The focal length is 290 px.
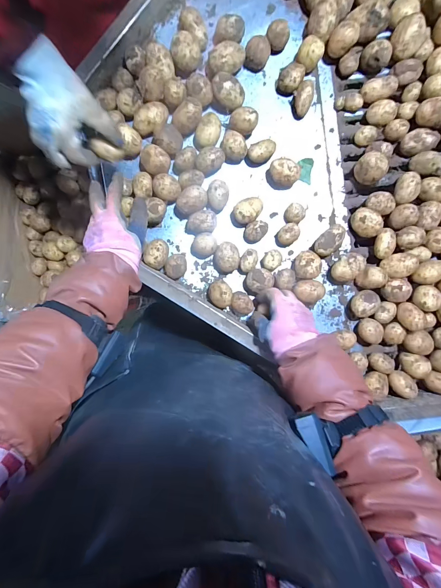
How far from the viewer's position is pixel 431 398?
1.708ft

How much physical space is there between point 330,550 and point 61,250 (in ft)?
2.513

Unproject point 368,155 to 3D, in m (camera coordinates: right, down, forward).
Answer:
(0.251, -0.235, 0.485)

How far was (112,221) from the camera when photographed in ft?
1.443

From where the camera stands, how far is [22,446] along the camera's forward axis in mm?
247

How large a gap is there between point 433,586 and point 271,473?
6.78 inches

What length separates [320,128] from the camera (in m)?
0.527

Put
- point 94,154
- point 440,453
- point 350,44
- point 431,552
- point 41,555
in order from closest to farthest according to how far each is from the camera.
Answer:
1. point 41,555
2. point 431,552
3. point 94,154
4. point 350,44
5. point 440,453

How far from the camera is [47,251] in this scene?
0.722 m

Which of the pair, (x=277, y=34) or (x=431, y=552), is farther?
(x=277, y=34)

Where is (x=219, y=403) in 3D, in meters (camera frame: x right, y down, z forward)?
(-0.001, 0.098, 0.257)

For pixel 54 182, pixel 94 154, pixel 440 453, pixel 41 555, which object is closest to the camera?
pixel 41 555

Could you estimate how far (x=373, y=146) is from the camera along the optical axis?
0.500m

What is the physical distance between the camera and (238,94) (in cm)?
49.4

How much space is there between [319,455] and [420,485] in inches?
3.86

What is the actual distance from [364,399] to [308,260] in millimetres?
239

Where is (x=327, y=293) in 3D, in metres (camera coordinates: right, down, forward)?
(0.205, 0.000, 0.547)

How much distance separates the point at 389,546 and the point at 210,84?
25.66 inches

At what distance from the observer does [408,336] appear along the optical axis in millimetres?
519

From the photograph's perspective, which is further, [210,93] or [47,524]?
[210,93]

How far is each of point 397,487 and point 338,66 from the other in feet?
2.117

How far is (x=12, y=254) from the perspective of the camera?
684 millimetres
